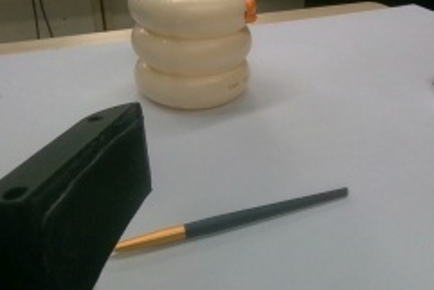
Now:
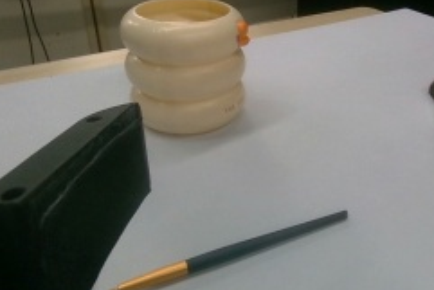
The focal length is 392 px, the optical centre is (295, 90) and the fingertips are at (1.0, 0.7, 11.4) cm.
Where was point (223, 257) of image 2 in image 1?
[222, 225]
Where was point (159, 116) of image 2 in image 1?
[163, 89]
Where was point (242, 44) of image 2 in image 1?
[249, 21]
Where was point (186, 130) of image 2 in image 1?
[190, 105]
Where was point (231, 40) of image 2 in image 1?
[238, 16]
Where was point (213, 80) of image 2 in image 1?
[218, 55]
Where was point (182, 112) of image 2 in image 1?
[187, 86]
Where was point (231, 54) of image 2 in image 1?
[238, 31]
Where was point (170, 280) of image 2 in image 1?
[167, 242]
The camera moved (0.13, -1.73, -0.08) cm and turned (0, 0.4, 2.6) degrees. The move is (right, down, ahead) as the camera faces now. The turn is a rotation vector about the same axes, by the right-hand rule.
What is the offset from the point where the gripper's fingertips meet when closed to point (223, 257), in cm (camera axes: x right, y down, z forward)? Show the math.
Match in image 1: (222, 225)
Lens distortion: small
Without the rotation = (222, 225) rotated by (0, -0.4, -2.6) degrees = (225, 228)
Disparity in y = 228 - 257 = -29 px
Pixels from centre = 228 - 90 = 138 px
Depth = (focal length * move down - pixels from centre * move ahead) / disparity = (392 * (-1.73) - 138 * (-0.08)) / (-29) = (-678.16 - (-11.04)) / (-29) = -667.12 / (-29) = 23.0 cm
Right of the camera = (x - centre x) * depth / focal length = (223 - 295) * 23.0 / 392 = -4.2 cm
Down from the camera = (y - centre y) * depth / focal length = (257 - 90) * 23.0 / 392 = 9.8 cm
From the fingertips = (right, down, depth) - fingertips = (-4.2, 9.8, 23.0) - (1.0, 0.7, 11.4) = (-5.2, 9.1, 11.6) cm
Would the fingertips close on that exact spot? no
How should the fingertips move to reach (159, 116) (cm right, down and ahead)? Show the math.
Match in image 1: (163, 89)
Lens distortion: small
Without the rotation = (163, 89) rotated by (0, -0.4, -2.6) degrees = (160, 95)
Disparity in y = 95 - 116 = -21 px
Pixels from centre = 95 - 90 = 5 px
Depth = (focal length * move down - pixels from centre * move ahead) / disparity = (392 * (-1.73) - 5 * (-0.08)) / (-21) = (-678.16 - (-0.4)) / (-21) = -677.76 / (-21) = 32.3 cm
Right of the camera = (x - centre x) * depth / focal length = (159 - 295) * 32.3 / 392 = -11.2 cm
Down from the camera = (y - centre y) * depth / focal length = (116 - 90) * 32.3 / 392 = 2.1 cm
From the fingertips = (right, down, depth) - fingertips = (-11.2, 2.1, 32.3) - (1.0, 0.7, 11.4) = (-12.2, 1.4, 20.9) cm
Would the fingertips close on that exact spot? no
